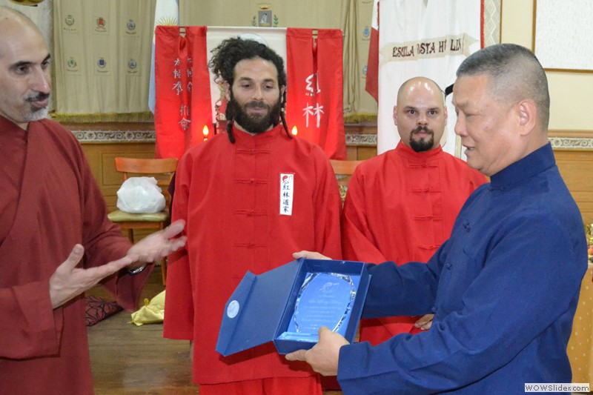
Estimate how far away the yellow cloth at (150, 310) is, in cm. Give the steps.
Edges: (130, 321), (165, 295)
Actual span ≈ 35.7 cm
Apparent span = √((165 - 130)² + (321 - 295)²) = 44 px
Focal length ≈ 580 px
Depth = focal length · actual span / apparent span = 580 · 35.7 / 44 = 470.6 cm
